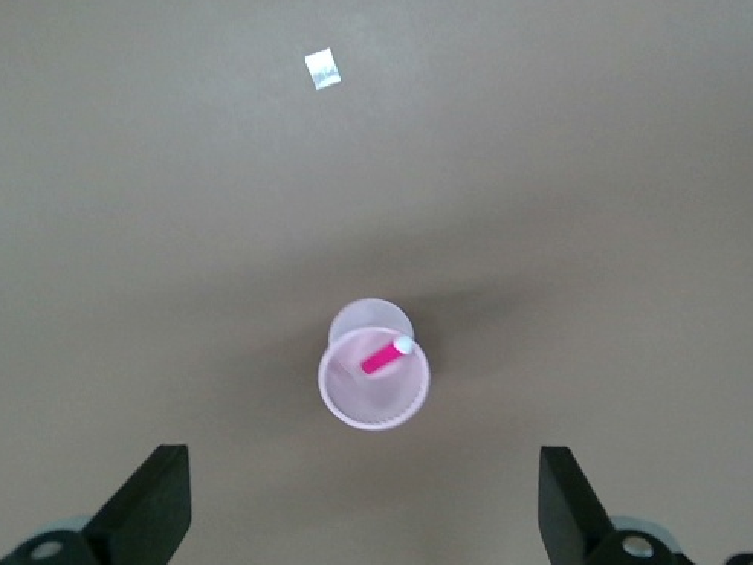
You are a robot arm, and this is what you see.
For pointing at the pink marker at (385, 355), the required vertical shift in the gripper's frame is down.
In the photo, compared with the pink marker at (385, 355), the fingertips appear lower.
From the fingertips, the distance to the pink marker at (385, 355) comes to 34.4 cm.
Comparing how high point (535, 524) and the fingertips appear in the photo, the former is lower.
